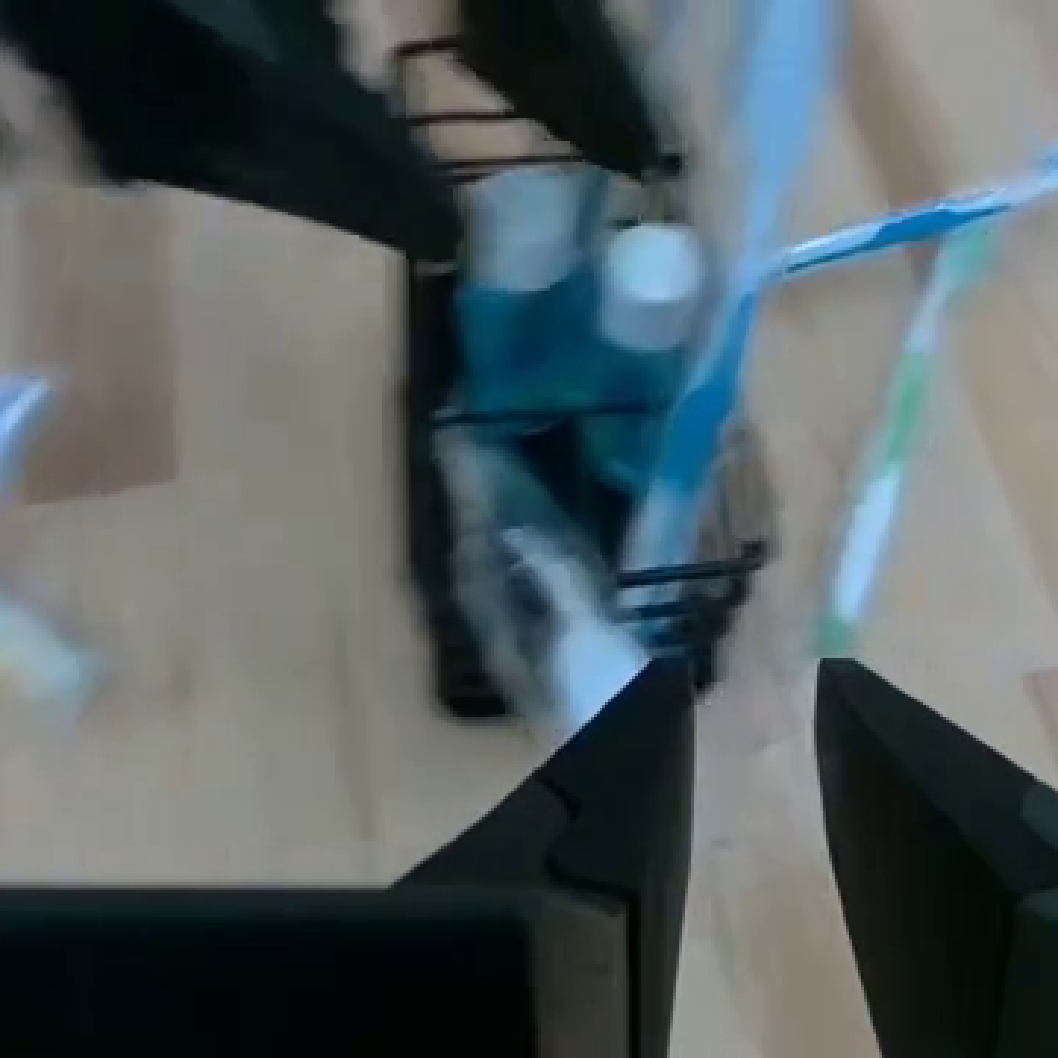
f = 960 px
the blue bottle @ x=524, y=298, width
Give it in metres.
Close to 0.029 m.
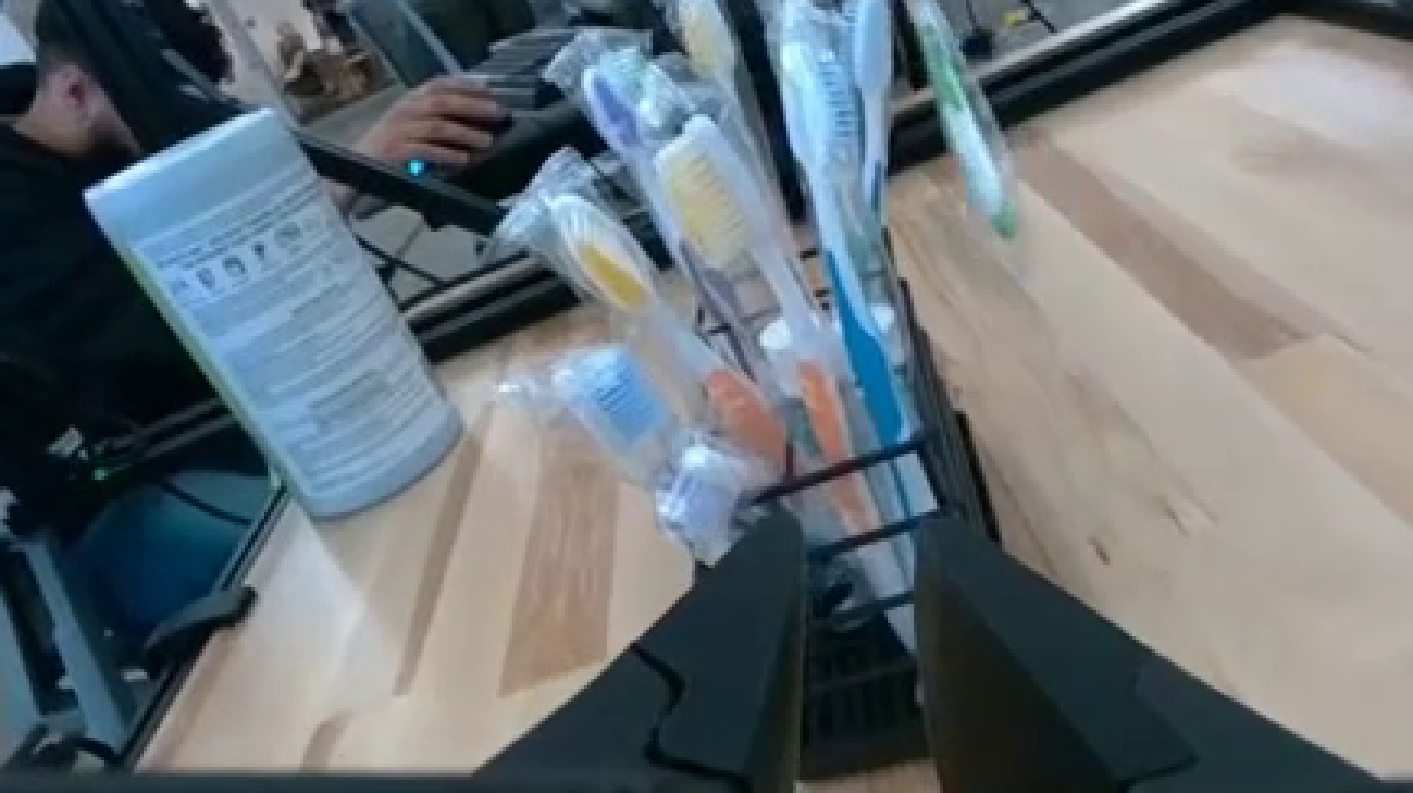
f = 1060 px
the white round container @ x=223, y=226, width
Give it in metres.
Close to 0.099 m.
